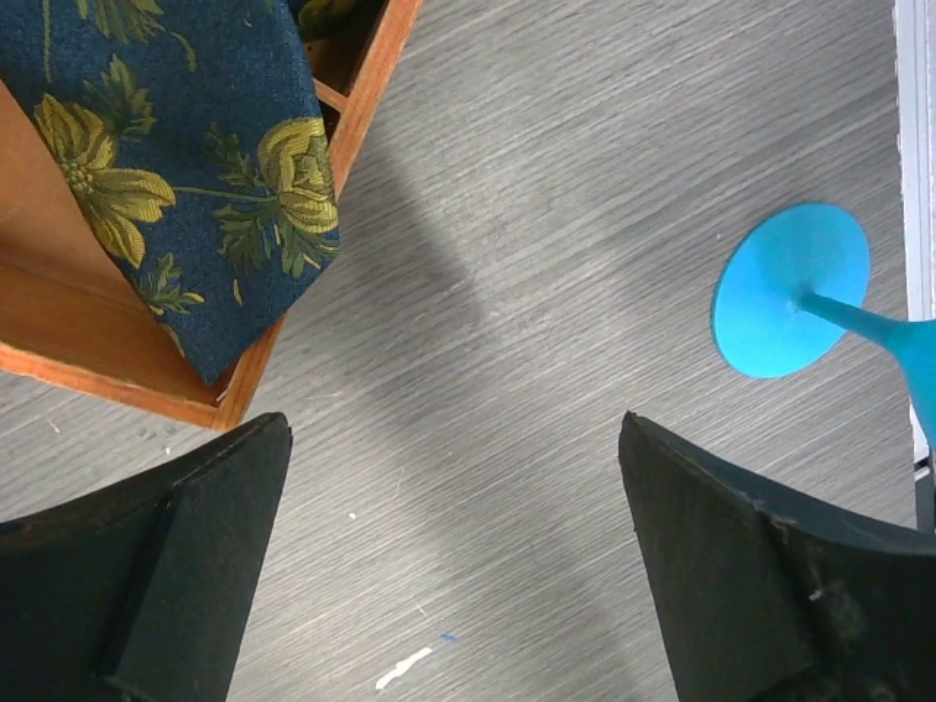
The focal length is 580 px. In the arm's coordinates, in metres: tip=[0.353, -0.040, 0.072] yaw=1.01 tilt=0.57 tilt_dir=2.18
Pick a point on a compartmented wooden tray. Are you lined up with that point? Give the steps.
Compartmented wooden tray: at (76, 329)
Spot straight below the gripper: (413, 350)
Error right in the image ~ -0.093 m
Error up in the image ~ 0.024 m
Image right, in the arm's axes = (cos(yaw), sin(yaw)) = (cos(1.01), sin(1.01)) = (0.532, 0.847)
Image up, in the arm's axes = (-sin(yaw), cos(yaw)) = (-0.847, 0.532)
Move = error right * image right + error up * image up = -0.093 * (0.532, 0.847) + 0.024 * (-0.847, 0.532) = (-0.070, -0.066) m
New position = tip + move = (0.353, -0.040) + (-0.070, -0.066) = (0.283, -0.106) m
Distance to move = sqrt((-0.070)**2 + (-0.066)**2) = 0.096 m
Lined up (within 0.02 m)? 0.096 >= 0.02, so no
